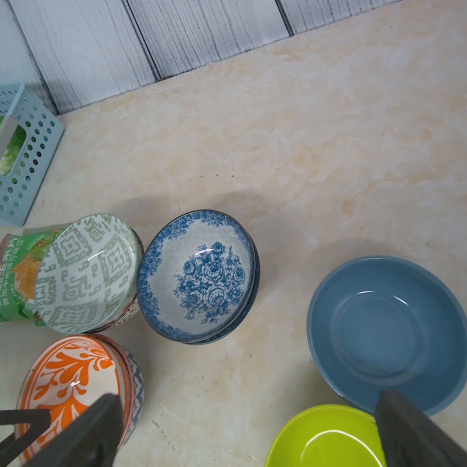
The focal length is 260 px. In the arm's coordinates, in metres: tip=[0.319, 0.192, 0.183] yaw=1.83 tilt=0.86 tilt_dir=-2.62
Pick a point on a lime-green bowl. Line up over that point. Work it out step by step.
Lime-green bowl: at (324, 440)
Where the gripper would land: (298, 366)
Gap right in the image ≈ 0.020 m
Gap up in the image ≈ -0.051 m
Image right, in the arm's axes = (cos(yaw), sin(yaw)) = (cos(1.83), sin(1.83)) = (-0.256, 0.967)
Image up, in the arm's axes = (-sin(yaw), cos(yaw)) = (-0.967, -0.256)
Move = gap right × image right + gap up × image up = 0.020 × (-0.256, 0.967) + (-0.051) × (-0.967, -0.256) = (0.044, 0.032) m
New position = tip + move = (0.319, 0.192) + (0.044, 0.032) = (0.363, 0.224) m
Length of the move = √(0.044² + 0.032²) = 0.054 m
Lined up to begin with (within 0.02 m)? 0.054 ≥ 0.02, so no
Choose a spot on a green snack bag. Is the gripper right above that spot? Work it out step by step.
Green snack bag: at (8, 278)
Where the gripper would land: (298, 366)
Gap right in the image ≈ -0.351 m
Gap up in the image ≈ 0.090 m
Image right, in the arm's axes = (cos(yaw), sin(yaw)) = (cos(1.83), sin(1.83)) = (-0.256, 0.967)
Image up, in the arm's axes = (-sin(yaw), cos(yaw)) = (-0.967, -0.256)
Move = gap right × image right + gap up × image up = -0.351 × (-0.256, 0.967) + 0.090 × (-0.967, -0.256) = (0.003, -0.362) m
New position = tip + move = (0.319, 0.192) + (0.003, -0.362) = (0.322, -0.170) m
Length of the move = √(0.003² + (-0.362)²) = 0.362 m
Lined up (within 0.02 m)? 0.362 ≥ 0.02, so no
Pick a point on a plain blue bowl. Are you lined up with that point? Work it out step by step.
Plain blue bowl: at (388, 331)
Where the gripper would land: (298, 366)
Gap right in the image ≈ 0.082 m
Gap up in the image ≈ 0.029 m
Image right, in the arm's axes = (cos(yaw), sin(yaw)) = (cos(1.83), sin(1.83)) = (-0.256, 0.967)
Image up, in the arm's axes = (-sin(yaw), cos(yaw)) = (-0.967, -0.256)
Move = gap right × image right + gap up × image up = 0.082 × (-0.256, 0.967) + 0.029 × (-0.967, -0.256) = (-0.049, 0.072) m
New position = tip + move = (0.319, 0.192) + (-0.049, 0.072) = (0.270, 0.264) m
Length of the move = √((-0.049)² + 0.072²) = 0.087 m
Lined up (within 0.02 m)? 0.087 ≥ 0.02, so no
